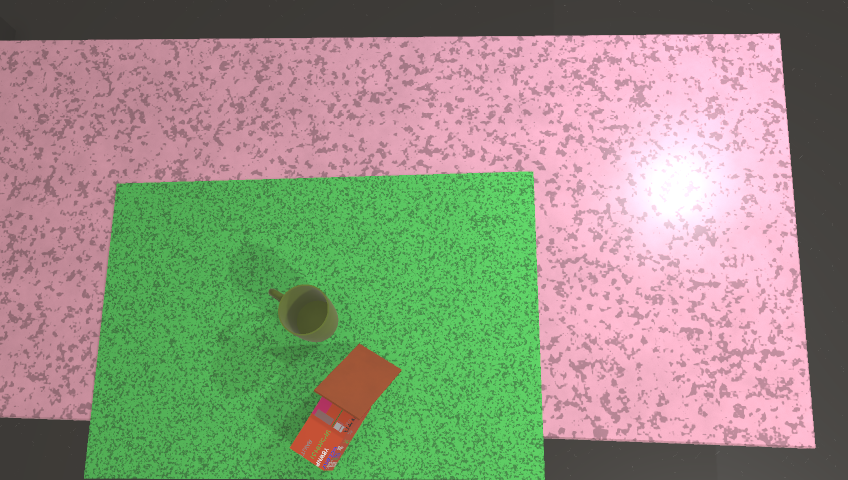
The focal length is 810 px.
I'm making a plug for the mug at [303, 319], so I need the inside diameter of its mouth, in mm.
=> About 66 mm
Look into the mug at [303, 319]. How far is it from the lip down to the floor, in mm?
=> About 83 mm
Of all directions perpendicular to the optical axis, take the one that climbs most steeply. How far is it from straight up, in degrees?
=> About 73°
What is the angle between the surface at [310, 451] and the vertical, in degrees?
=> About 90°
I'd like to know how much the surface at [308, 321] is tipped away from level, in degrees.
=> About 0°
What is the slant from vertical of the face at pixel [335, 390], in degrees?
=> About 47°
